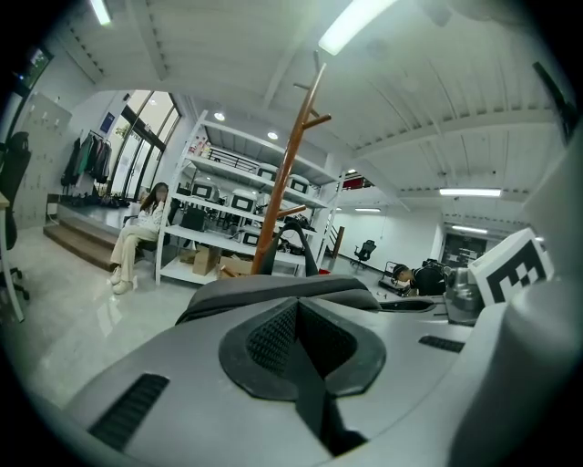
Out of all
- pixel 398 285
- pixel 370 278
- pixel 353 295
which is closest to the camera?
pixel 353 295

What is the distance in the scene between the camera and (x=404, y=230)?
384.3 centimetres

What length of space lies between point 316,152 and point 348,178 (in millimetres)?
3519

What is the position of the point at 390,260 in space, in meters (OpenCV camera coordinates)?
(3.274, 0.932, 4.072)

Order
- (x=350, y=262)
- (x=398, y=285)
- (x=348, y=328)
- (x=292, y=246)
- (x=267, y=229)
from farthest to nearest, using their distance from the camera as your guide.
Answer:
(x=350, y=262)
(x=398, y=285)
(x=292, y=246)
(x=267, y=229)
(x=348, y=328)

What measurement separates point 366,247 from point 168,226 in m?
4.950

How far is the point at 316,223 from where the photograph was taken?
2.204m

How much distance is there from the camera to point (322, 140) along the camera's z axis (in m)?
2.166

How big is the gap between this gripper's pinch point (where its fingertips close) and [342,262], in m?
5.216

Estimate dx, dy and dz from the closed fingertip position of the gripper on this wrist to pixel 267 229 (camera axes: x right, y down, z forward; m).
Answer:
(-0.075, -0.062, 0.230)

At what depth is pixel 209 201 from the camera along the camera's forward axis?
4.574ft

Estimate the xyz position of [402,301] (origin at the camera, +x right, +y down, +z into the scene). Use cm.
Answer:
(13.3, 8.4, 13.2)

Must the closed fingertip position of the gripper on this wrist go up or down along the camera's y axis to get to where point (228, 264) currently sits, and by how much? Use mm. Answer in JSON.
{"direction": "down", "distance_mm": 295}

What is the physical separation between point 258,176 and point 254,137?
44.3cm

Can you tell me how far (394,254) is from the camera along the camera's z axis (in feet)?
13.045

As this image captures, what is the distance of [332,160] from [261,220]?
179.3 centimetres

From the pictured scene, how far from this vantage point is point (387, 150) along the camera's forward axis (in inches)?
71.32

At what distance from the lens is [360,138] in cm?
201.0

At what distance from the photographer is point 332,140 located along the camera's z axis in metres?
2.219

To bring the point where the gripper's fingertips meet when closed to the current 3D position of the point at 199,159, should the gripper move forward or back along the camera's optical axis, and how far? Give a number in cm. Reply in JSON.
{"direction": "forward", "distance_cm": 99.2}

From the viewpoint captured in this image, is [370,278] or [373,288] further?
[370,278]

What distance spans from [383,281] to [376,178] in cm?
281.7

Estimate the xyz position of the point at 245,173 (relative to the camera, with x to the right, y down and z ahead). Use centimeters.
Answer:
(-50.1, -61.4, 131.5)

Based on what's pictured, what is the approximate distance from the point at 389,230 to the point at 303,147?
4.039 metres

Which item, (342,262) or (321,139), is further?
(342,262)

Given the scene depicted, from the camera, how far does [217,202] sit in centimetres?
150.4

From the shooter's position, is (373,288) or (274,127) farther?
(373,288)
